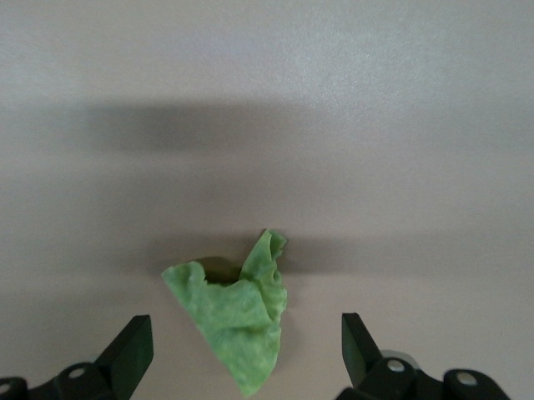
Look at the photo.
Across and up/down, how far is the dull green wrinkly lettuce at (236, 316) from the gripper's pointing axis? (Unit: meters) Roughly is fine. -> left: 0.01 meters; down: 0.03 meters
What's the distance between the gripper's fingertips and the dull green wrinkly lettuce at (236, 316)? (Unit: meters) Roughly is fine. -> 0.07 meters
